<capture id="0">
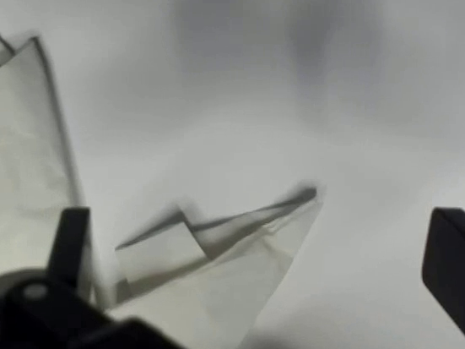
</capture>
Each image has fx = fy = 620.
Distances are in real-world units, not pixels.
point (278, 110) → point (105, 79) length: 6.0 cm
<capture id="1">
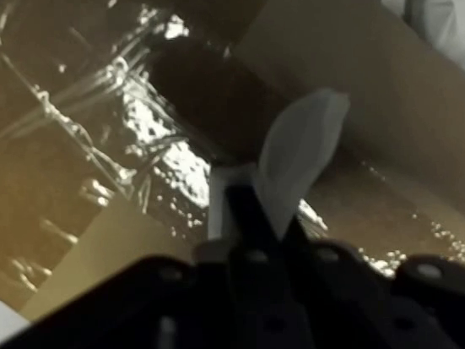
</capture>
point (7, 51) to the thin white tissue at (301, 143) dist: 8.1 cm
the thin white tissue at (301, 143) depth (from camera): 15.8 cm
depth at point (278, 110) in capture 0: 21.8 cm
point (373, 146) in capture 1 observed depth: 17.9 cm
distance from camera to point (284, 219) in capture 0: 23.3 cm
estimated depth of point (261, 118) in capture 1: 17.1 cm
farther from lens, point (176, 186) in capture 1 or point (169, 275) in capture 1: Point (176, 186) in capture 1
